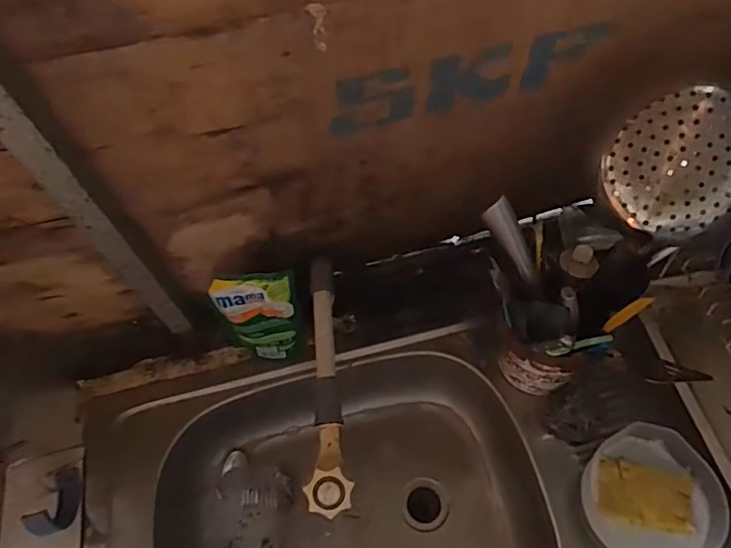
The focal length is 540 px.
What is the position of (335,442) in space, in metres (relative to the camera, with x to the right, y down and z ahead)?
(-0.033, 0.185, 0.592)

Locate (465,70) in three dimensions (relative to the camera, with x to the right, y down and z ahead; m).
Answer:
(0.097, -0.197, 0.522)

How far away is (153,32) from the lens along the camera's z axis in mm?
400

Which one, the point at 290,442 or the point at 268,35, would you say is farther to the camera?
the point at 290,442

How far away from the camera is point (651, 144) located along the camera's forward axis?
1.657 feet

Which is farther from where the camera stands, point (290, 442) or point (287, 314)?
point (290, 442)

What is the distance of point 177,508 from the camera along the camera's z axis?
751 millimetres

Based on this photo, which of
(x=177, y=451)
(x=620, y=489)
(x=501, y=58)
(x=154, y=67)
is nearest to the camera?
(x=154, y=67)

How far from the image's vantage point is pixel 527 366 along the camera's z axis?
677mm

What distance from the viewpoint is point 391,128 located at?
569 millimetres

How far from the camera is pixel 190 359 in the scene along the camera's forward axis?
30.89 inches

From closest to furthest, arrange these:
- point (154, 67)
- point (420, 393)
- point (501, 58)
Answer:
point (154, 67) → point (501, 58) → point (420, 393)

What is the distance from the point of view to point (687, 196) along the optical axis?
19.90 inches

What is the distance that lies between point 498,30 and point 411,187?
0.236 metres

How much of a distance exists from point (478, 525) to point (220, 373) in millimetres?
413

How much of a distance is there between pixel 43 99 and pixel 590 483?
2.159 feet

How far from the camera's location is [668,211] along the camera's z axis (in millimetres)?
514

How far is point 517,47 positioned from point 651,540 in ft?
1.798

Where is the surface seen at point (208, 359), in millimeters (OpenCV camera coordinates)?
(-225, 123, 780)

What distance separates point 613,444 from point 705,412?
0.153m

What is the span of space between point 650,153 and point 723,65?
222 mm

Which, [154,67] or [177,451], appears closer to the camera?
[154,67]

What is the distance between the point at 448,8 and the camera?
0.450 meters
